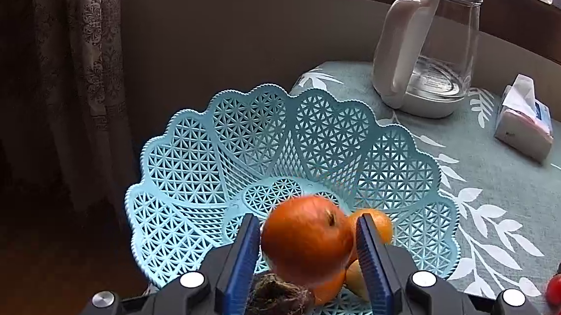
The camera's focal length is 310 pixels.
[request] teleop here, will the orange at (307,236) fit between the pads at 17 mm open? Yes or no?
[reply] no
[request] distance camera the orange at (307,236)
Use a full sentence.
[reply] Looking through the camera, the orange at (307,236) is about 10.1 cm away.
